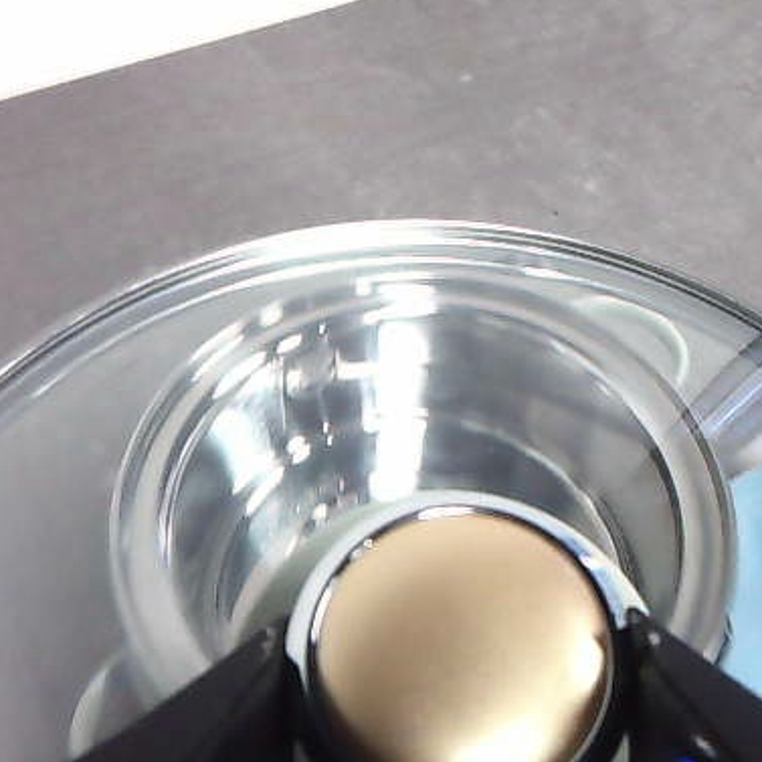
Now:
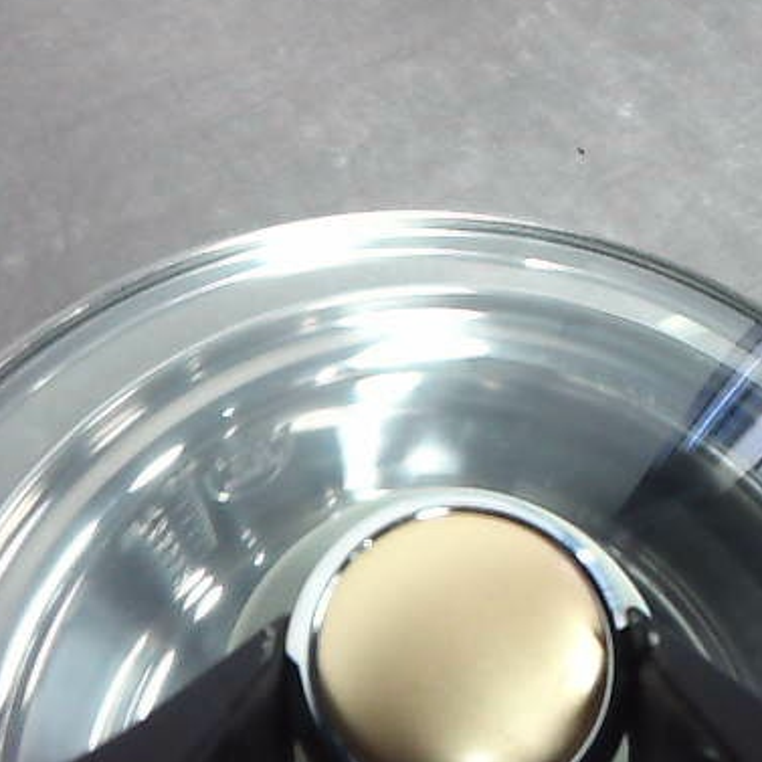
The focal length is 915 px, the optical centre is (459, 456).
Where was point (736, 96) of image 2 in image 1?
[675, 178]
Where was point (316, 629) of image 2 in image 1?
moved
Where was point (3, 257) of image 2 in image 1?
[141, 268]
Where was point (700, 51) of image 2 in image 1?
[651, 146]
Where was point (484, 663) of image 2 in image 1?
moved
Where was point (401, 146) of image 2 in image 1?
[424, 204]
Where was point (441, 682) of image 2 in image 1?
moved
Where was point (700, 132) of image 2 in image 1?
[645, 202]
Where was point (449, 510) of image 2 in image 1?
moved
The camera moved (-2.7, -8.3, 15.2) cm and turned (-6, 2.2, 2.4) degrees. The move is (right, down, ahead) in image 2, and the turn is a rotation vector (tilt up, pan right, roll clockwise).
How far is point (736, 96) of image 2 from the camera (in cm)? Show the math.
Same point in image 1: (675, 178)
Lens distortion: small
Without the rotation = (675, 178) rotated by (6, -2.2, -2.4) degrees = (632, 64)
Disparity in x = 632 - 736 = -104 px
Pixels from centre = 632 - 459 = 173 px
Depth = (focal length * move right - pixels from centre * move ahead) / disparity = (915 * (-2.7) - 173 * 15.2) / (-104) = (-2470.5 - 2629.6) / (-104) = -5100.1 / (-104) = 49.0 cm
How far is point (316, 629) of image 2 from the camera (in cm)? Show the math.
Same point in image 1: it moved, so can't triangulate
Depth ≈ 11.3 cm
